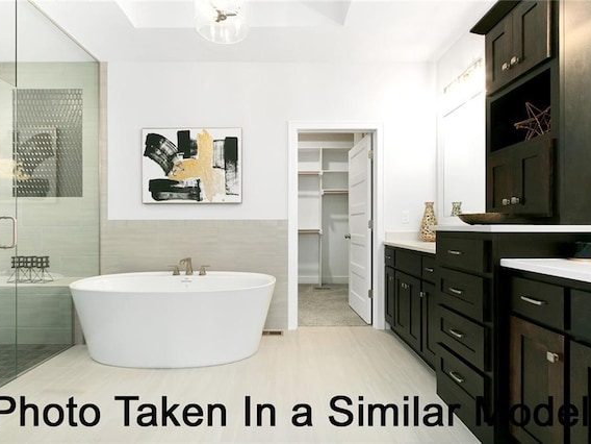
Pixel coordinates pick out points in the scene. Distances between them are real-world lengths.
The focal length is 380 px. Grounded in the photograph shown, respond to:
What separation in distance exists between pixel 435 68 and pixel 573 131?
231cm

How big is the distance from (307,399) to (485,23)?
99.8 inches

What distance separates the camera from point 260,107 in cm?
379

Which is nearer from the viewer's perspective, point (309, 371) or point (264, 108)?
point (309, 371)

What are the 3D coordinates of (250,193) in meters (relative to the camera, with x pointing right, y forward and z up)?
(-0.45, 3.78, 0.28)

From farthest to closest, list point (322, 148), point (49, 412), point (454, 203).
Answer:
point (322, 148), point (454, 203), point (49, 412)

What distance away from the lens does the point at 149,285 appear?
11.6 ft

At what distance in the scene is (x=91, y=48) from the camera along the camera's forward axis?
344 centimetres

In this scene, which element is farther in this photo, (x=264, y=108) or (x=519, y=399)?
(x=264, y=108)

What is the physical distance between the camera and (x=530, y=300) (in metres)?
1.58

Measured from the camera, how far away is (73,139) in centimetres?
333

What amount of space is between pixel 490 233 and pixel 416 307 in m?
1.36

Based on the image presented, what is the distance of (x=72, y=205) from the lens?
332 centimetres

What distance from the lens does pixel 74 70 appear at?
11.0 feet

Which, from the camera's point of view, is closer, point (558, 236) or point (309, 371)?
point (558, 236)

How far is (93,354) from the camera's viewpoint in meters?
2.94

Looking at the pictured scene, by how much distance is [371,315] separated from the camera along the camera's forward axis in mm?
3946

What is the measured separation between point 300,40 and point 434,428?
3038 millimetres

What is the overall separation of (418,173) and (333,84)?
1.23 m

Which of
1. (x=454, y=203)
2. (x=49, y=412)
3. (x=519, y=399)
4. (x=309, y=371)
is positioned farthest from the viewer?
(x=454, y=203)

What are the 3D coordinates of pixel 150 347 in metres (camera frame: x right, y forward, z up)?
(-1.07, 2.79, -0.92)

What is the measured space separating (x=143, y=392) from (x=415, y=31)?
3410 mm

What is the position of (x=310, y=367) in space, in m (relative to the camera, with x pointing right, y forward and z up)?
(0.11, 2.87, -1.08)
